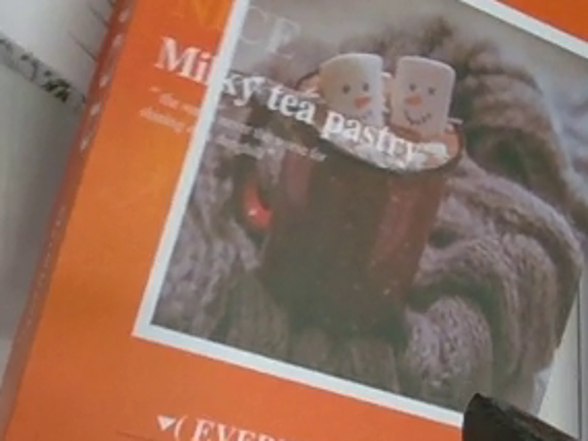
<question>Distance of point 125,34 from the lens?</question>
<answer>258 millimeters</answer>
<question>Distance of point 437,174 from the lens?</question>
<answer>293 millimeters</answer>
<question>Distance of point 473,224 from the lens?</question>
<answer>299 millimeters</answer>
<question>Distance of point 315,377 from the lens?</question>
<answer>280 millimeters</answer>
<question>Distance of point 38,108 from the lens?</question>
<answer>325 millimeters</answer>
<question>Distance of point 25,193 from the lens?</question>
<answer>323 millimeters</answer>
